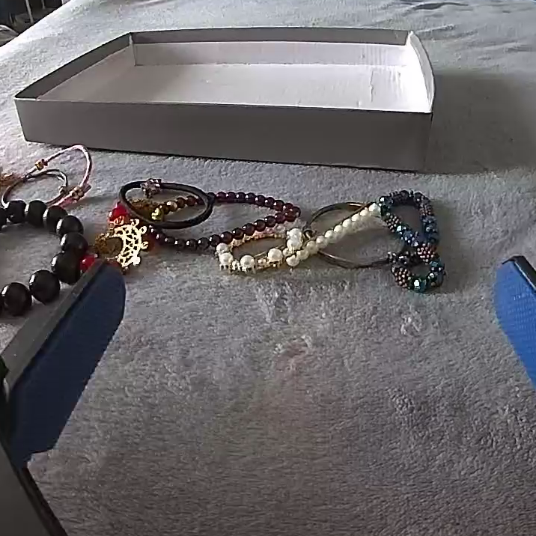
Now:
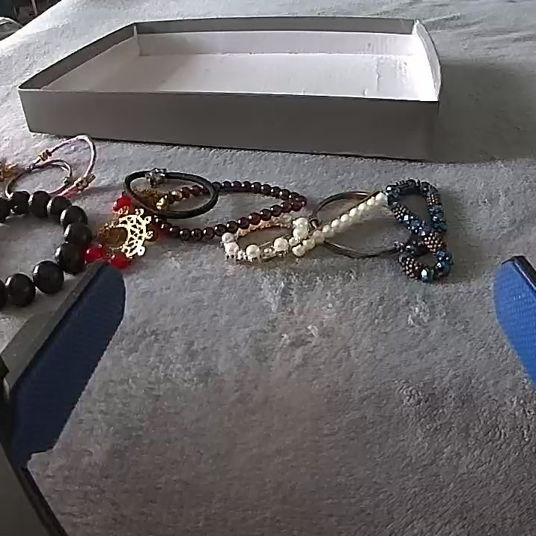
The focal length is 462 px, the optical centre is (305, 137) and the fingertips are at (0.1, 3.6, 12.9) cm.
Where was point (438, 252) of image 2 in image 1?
[431, 263]
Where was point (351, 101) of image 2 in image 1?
[345, 112]
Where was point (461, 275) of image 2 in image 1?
[453, 285]
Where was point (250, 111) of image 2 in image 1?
[244, 122]
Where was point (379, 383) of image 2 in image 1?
[372, 392]
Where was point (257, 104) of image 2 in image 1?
[252, 115]
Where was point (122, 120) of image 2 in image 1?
[117, 130]
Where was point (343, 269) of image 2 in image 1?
[337, 280]
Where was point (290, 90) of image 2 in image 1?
[284, 101]
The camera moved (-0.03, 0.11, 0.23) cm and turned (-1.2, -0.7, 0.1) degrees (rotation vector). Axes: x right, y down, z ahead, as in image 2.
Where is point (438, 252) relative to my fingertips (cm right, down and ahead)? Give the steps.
Match in image 1: (431, 263)
Lens distortion: small
Corrected for the turn = (431, 263) rotated by (1.2, 0.7, -0.1) degrees = (437, 253)
Disparity in x = 437 - 438 = -1 px, too small to triangulate
Depth by eye ≈ 18.6 cm
Right of the camera ≈ 5.6 cm
Down from the camera ≈ 4.9 cm
Offset = (right, down, depth) - fingertips = (5.6, 4.9, 18.6) - (0.1, 3.6, 12.9) = (5.5, 1.3, 5.7) cm
Between the fingers? no
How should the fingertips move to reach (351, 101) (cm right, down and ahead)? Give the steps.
Match in image 1: (345, 112)
Lens distortion: small
Corrected for the turn = (345, 112) rotated by (1.2, 0.7, -0.1) degrees = (351, 102)
Disparity in y = 102 - 101 = 1 px, too small to triangulate
Depth by eye ≈ 24.8 cm
Right of the camera = (x - centre x) · depth / focal length = (351 - 305) · 24.8 / 462 = 2.5 cm
Down from the camera = (y - centre y) · depth / focal length = (101 - 137) · 24.8 / 462 = -1.9 cm
Offset = (right, down, depth) - fingertips = (2.5, -1.9, 24.8) - (0.1, 3.6, 12.9) = (2.4, -5.5, 11.9) cm
Between the fingers? no
